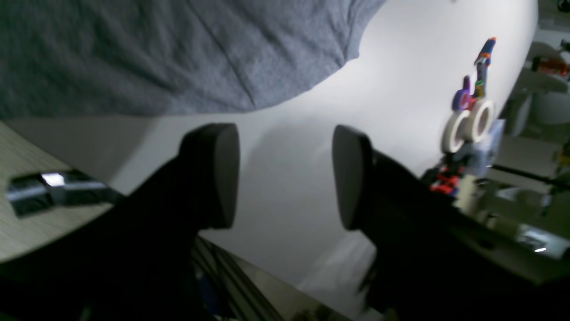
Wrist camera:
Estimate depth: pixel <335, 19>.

about 0.282 meters

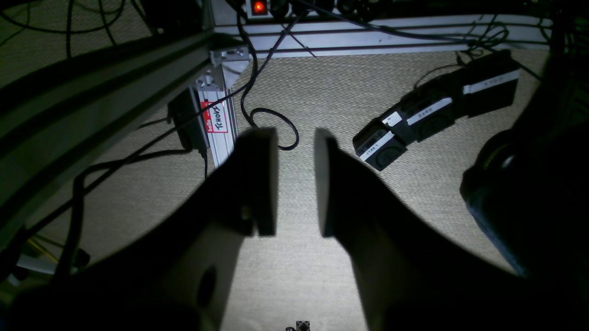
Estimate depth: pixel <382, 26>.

about 0.365 meters

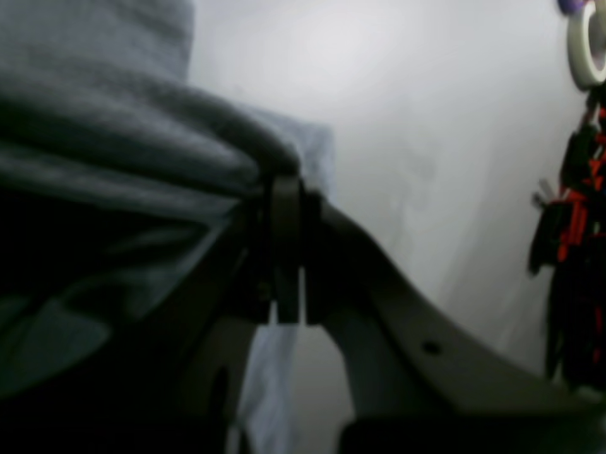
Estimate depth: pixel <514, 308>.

about 0.432 meters

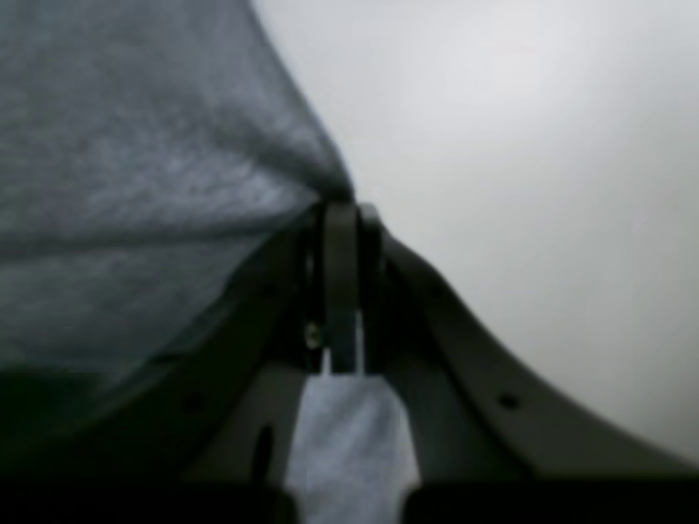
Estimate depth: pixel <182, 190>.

about 0.130 meters

